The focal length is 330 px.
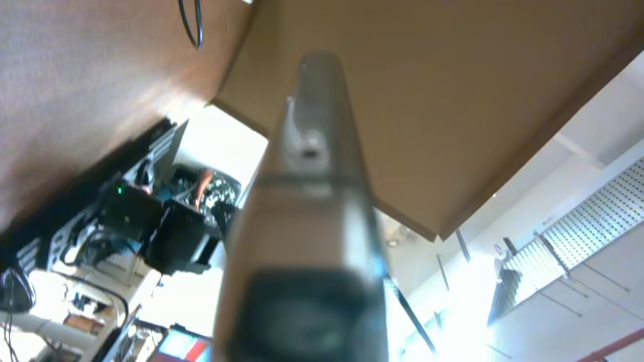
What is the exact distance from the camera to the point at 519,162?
88.0 centimetres

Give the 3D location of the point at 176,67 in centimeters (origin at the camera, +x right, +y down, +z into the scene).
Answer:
(-21.7, -17.0, 48.4)

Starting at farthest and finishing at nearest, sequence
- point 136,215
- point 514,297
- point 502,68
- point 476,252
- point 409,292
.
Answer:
point 409,292, point 476,252, point 514,297, point 502,68, point 136,215

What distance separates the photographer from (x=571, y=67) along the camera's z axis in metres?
0.772

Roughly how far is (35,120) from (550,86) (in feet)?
3.189

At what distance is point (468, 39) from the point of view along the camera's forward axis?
75.9 centimetres

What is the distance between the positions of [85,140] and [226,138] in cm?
229.1

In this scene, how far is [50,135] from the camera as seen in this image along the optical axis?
11.26 inches

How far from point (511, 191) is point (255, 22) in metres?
2.724

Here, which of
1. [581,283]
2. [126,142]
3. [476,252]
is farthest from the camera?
[476,252]

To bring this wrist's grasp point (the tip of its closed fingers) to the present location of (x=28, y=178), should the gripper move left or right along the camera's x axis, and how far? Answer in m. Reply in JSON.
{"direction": "left", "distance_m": 0.262}

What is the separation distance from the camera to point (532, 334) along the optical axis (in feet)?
8.353

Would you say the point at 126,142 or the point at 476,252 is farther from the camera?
the point at 476,252

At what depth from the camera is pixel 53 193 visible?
341 mm

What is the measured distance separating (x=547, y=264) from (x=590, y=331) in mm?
662

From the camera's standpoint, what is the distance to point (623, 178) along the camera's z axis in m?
2.134

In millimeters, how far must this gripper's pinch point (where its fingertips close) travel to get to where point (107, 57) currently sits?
328

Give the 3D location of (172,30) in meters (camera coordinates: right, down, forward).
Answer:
(-0.187, -0.189, 0.405)

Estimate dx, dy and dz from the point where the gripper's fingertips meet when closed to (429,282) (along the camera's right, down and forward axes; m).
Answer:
(1.094, 0.997, 3.249)

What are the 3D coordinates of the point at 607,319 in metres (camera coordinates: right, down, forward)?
(2.100, 1.016, 2.388)

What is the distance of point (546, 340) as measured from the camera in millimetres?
2556

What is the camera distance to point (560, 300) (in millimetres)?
2359

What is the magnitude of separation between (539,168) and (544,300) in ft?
3.373

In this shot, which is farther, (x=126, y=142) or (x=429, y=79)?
(x=429, y=79)

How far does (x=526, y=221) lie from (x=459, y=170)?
2221mm

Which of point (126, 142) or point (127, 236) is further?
point (126, 142)

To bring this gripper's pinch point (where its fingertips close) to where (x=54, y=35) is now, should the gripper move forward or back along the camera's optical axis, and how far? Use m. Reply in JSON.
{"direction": "forward", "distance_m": 0.136}
